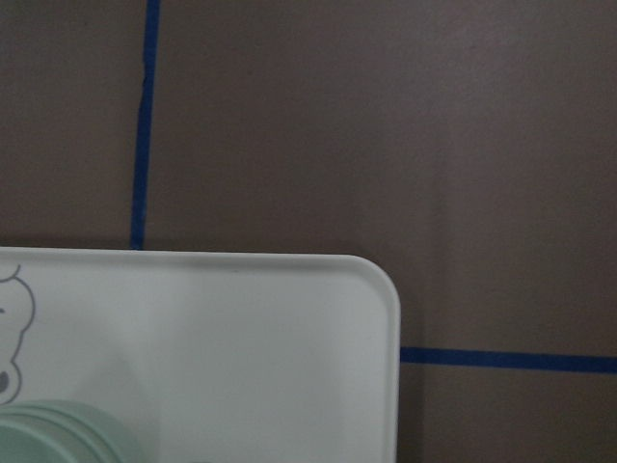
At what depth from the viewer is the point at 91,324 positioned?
0.30 metres

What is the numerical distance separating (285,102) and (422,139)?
3.76 inches

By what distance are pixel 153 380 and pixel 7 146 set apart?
0.20m

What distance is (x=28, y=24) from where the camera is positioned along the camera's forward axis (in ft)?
1.09

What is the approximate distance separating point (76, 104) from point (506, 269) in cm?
31.6

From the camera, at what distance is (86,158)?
0.32m

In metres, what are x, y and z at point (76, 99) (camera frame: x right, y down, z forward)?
(-0.168, -0.094, 0.321)

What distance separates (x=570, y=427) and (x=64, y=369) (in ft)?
1.07

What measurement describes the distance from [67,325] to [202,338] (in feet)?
0.31

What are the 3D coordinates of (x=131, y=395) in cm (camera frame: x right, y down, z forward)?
(-11.8, 11.0, 29.4)

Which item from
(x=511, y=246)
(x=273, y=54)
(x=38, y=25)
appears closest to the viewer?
(x=511, y=246)

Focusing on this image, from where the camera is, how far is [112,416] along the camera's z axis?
0.964 feet

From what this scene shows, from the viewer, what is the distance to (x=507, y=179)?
28.5 cm

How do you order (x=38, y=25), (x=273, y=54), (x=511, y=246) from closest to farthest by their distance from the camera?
(x=511, y=246)
(x=273, y=54)
(x=38, y=25)

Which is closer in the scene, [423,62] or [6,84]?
[423,62]

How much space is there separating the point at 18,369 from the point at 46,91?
0.20 metres

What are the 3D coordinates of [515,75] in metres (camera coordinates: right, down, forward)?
(0.134, -0.101, 0.291)

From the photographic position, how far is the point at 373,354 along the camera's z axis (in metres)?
0.28

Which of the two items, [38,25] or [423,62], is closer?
[423,62]

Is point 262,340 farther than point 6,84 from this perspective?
No

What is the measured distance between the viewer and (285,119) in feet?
1.00

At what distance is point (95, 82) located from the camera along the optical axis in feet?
1.05

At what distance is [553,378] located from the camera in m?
0.27
